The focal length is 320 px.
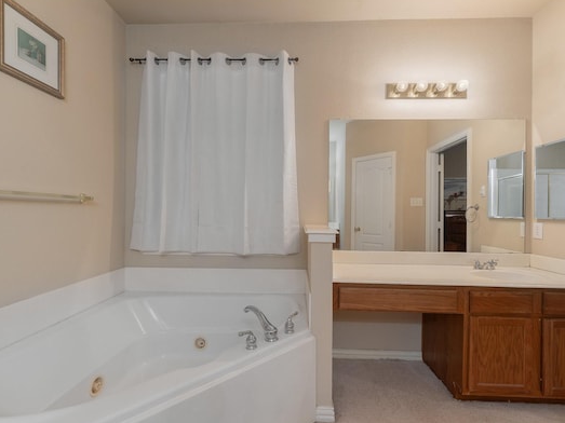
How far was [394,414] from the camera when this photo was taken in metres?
1.80

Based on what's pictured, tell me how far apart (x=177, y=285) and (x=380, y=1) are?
2.42 metres

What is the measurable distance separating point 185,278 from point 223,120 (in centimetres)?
120

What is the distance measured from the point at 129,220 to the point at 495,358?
2.58 metres

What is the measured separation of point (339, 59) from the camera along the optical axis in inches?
93.8

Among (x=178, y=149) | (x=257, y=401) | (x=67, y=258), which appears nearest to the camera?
(x=257, y=401)

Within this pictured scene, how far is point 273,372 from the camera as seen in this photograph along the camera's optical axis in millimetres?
1460

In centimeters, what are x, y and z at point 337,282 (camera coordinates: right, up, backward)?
(32, -41, -187)

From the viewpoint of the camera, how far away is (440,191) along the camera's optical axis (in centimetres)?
237

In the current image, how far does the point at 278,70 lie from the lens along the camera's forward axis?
7.58ft

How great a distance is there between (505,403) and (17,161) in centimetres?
293

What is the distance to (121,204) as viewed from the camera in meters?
2.39

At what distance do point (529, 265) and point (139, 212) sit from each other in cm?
285

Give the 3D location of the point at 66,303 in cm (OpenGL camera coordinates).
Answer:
(-120, -52, -181)

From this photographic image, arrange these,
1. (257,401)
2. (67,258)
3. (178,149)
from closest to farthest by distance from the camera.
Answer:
(257,401), (67,258), (178,149)

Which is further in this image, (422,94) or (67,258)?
(422,94)

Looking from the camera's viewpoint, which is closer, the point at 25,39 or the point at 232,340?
the point at 25,39

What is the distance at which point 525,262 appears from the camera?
7.57ft

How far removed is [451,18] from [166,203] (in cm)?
244

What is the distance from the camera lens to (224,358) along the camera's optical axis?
1.36 m

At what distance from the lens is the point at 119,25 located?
236cm

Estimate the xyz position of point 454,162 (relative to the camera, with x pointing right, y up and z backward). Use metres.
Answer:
(1.26, 0.36, -2.35)

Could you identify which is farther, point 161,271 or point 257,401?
point 161,271
